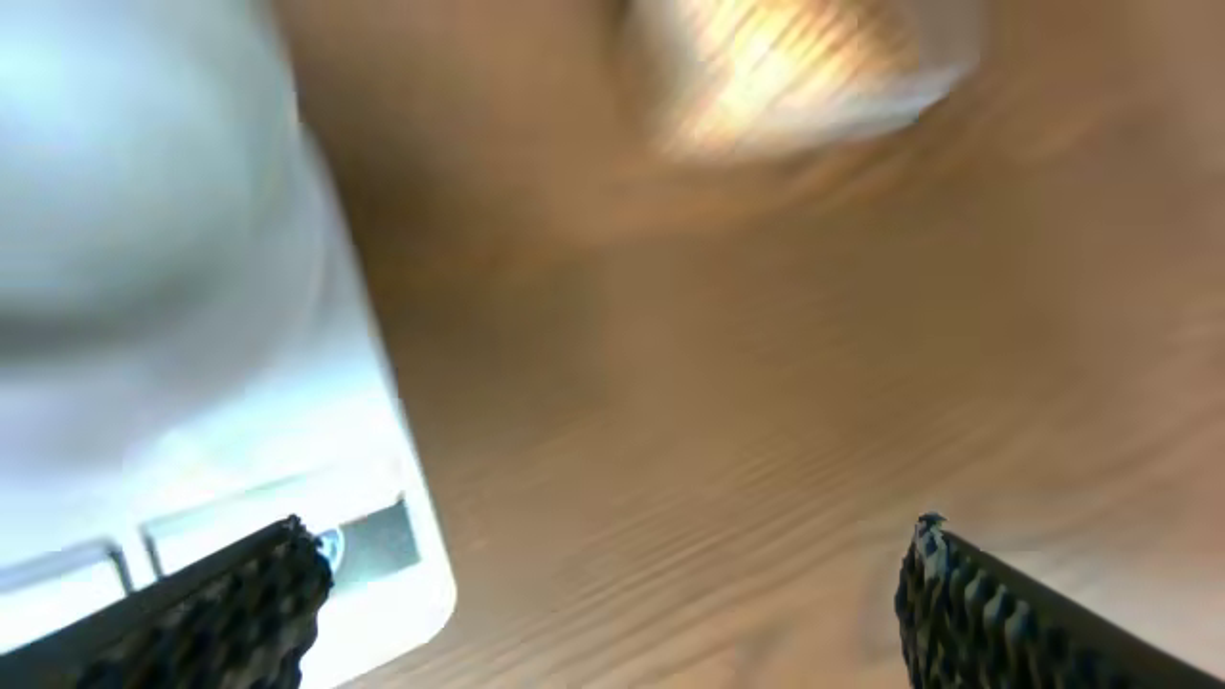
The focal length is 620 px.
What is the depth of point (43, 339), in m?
0.145
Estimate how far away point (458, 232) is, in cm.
23.5
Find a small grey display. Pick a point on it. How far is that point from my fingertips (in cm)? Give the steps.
Where the fingertips would meet: pixel (610, 565), depth ≈ 9.5 cm
Small grey display: pixel (364, 546), depth ≈ 18.4 cm
Forward = object depth - fingertip depth = 18.4 - 9.5 = 8.9 cm
Right of the fingertips ≈ -7.4 cm
Down from the fingertips ≈ 2.6 cm
Straight-line distance = √(forward² + right² + down²) = √(8.9² + (-7.4)² + 2.6²) = 11.9 cm
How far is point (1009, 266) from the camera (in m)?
0.389
